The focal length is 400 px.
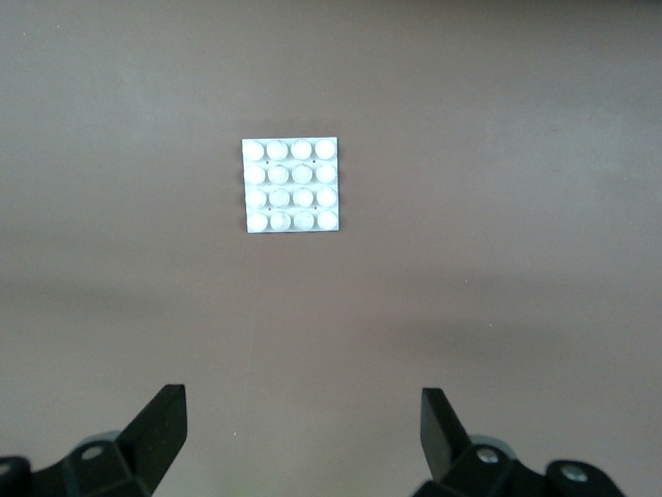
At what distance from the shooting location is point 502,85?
0.54m

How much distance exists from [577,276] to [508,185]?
176mm

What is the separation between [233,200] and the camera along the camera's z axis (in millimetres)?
559

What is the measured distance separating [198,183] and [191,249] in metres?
0.09

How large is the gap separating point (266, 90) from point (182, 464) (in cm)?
58.4

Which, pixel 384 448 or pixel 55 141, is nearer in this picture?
pixel 55 141

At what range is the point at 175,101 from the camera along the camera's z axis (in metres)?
0.53

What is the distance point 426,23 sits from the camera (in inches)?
20.50

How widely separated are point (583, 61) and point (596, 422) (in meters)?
0.55

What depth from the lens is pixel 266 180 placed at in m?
0.55

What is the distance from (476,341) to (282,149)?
399 millimetres

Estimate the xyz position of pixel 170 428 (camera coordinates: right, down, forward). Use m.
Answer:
(-0.055, 0.060, 0.135)

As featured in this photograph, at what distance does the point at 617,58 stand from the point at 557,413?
527 millimetres

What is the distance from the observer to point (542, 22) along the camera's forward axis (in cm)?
52.3

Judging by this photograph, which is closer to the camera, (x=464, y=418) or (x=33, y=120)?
(x=33, y=120)

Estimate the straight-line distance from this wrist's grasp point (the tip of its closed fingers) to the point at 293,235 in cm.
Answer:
41.7

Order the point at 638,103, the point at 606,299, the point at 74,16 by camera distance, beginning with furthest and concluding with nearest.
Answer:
1. the point at 606,299
2. the point at 638,103
3. the point at 74,16

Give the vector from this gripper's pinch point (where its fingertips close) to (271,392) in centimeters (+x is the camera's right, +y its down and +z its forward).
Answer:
(-8.5, 16.0, 45.1)

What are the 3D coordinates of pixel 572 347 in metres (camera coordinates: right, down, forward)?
(0.367, 0.149, 0.610)

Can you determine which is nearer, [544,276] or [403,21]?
[403,21]

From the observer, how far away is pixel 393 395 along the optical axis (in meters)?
0.62

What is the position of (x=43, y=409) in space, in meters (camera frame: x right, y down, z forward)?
(-0.446, 0.246, 0.611)

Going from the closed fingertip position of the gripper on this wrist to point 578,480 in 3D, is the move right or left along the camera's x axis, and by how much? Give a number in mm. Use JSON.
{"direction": "right", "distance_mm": 68}

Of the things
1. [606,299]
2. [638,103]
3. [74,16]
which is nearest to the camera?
[74,16]

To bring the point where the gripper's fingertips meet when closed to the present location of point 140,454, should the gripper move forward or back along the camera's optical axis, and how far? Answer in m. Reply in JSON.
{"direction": "back", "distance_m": 0.050}

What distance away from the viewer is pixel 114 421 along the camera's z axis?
618 millimetres

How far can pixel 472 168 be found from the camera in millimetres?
557
